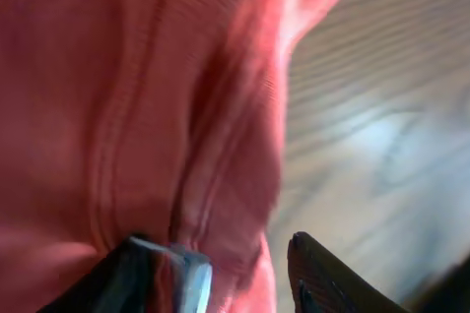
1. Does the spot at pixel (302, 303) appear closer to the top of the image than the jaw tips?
no
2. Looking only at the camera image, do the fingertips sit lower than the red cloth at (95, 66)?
yes
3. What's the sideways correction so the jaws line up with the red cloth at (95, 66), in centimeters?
left: 3.6
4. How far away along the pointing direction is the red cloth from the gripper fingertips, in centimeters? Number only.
2.5
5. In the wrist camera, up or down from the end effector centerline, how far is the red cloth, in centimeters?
up: 4.9
